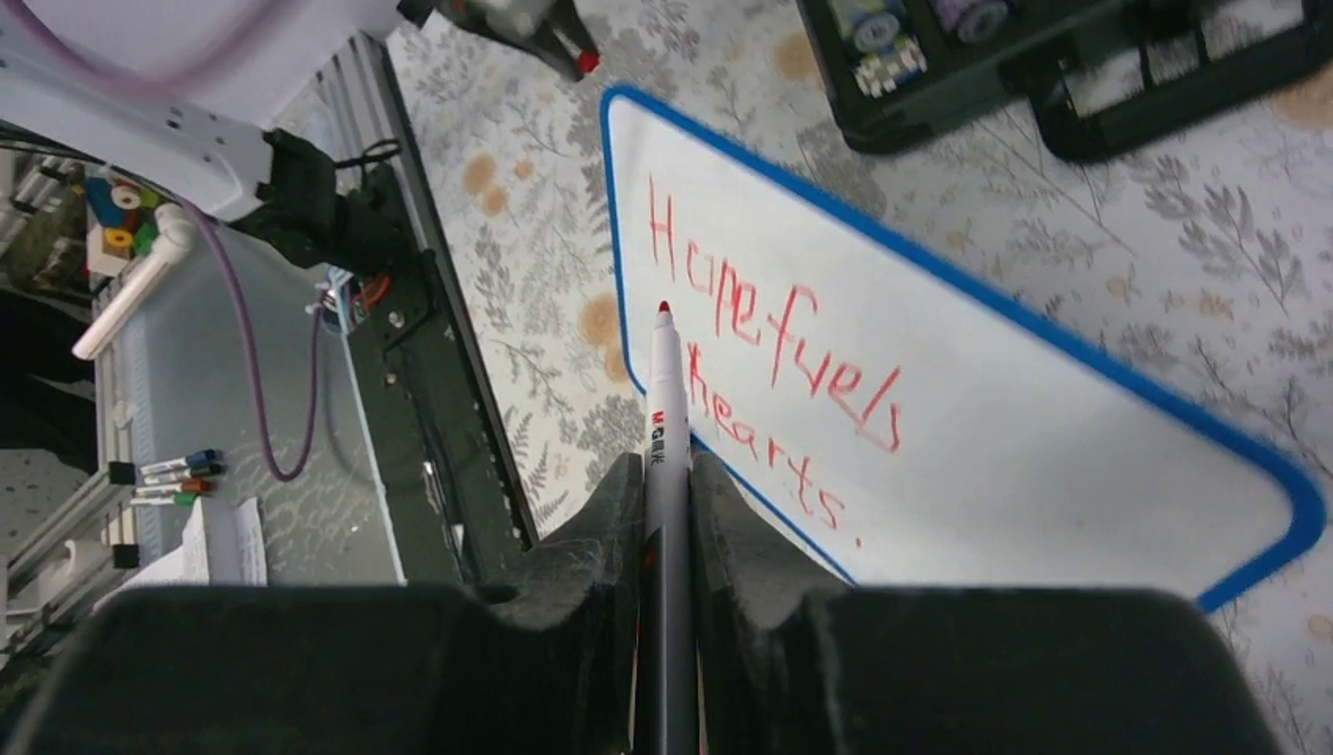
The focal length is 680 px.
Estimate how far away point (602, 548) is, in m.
0.091
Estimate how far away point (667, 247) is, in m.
0.334
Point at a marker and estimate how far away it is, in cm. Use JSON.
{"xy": [668, 672], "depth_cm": 10.0}
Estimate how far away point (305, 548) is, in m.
0.623
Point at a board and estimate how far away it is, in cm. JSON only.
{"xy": [956, 449], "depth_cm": 25.3}
